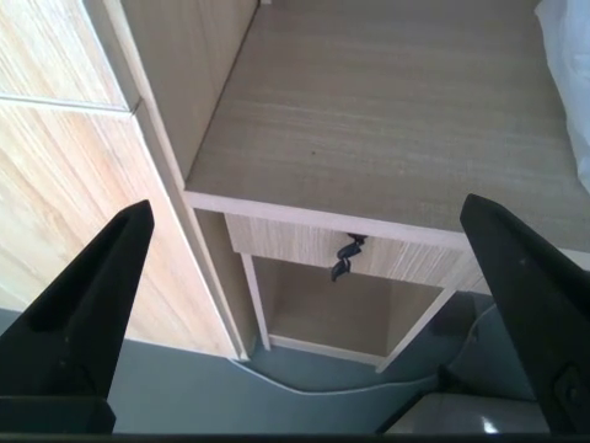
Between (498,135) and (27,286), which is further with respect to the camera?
(27,286)

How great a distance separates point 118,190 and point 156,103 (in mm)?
120

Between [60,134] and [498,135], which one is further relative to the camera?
[498,135]

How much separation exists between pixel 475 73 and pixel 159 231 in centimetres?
41.4

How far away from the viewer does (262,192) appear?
15.39 inches

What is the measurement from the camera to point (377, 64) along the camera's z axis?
498mm

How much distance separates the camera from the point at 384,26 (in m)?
0.542

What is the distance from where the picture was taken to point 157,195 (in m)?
0.380

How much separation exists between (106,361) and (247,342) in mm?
881

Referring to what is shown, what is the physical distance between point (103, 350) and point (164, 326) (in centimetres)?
80.2

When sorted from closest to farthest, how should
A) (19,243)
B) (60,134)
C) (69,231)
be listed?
1. (60,134)
2. (69,231)
3. (19,243)

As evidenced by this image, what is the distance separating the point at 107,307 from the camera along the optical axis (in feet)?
0.308

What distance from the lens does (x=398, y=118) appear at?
448mm

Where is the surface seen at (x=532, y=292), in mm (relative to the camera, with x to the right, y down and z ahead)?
(56, 17, 98)

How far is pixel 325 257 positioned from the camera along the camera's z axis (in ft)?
1.589

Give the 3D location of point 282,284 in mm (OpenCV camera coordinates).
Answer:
(-32, 154, 980)

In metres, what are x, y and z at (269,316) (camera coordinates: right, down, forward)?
(-0.057, 0.214, 0.904)

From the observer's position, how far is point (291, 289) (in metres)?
0.979

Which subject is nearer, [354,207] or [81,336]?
[81,336]

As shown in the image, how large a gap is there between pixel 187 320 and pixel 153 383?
353mm

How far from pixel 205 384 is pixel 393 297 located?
507 mm

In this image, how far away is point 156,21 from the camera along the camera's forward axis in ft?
0.934

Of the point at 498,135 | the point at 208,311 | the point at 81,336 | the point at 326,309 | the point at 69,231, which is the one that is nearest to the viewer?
the point at 81,336
